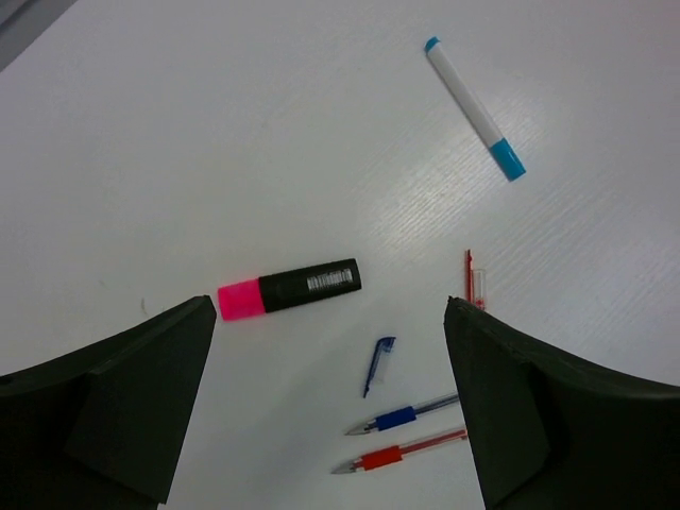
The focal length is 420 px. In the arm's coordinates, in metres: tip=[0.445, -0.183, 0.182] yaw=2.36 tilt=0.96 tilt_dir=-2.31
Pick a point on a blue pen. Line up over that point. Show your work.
Blue pen: at (405, 414)
Going straight down, the gripper lands at: (349, 300)
Error right in the picture: about 0.040 m
Error up in the picture: about -0.084 m
Picture right, in the arm's axes = (cos(yaw), sin(yaw)) = (cos(2.36), sin(2.36)) = (-0.710, 0.704)
Picture up, in the arm's axes = (-sin(yaw), cos(yaw)) = (-0.704, -0.710)
Move = error right * picture right + error up * picture up = 0.040 * (-0.710, 0.704) + (-0.084) * (-0.704, -0.710) = (0.031, 0.088) m
New position = tip + move = (0.445, -0.183) + (0.031, 0.088) = (0.476, -0.095) m
Length of the move = sqrt(0.031^2 + 0.088^2) = 0.093 m
Lined up before the move (within 0.02 m)? 0.093 >= 0.02, so no
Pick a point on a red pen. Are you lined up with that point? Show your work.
Red pen: at (388, 456)
Going straight down, the gripper lands at: (349, 300)
Error right in the picture: about 0.026 m
Error up in the picture: about -0.115 m
Picture right, in the arm's axes = (cos(yaw), sin(yaw)) = (cos(2.36), sin(2.36)) = (-0.710, 0.704)
Picture up, in the arm's axes = (-sin(yaw), cos(yaw)) = (-0.704, -0.710)
Move = error right * picture right + error up * picture up = 0.026 * (-0.710, 0.704) + (-0.115) * (-0.704, -0.710) = (0.062, 0.100) m
New position = tip + move = (0.445, -0.183) + (0.062, 0.100) = (0.507, -0.083) m
Length of the move = sqrt(0.062^2 + 0.100^2) = 0.118 m
Lined up (within 0.02 m)? 0.118 >= 0.02, so no
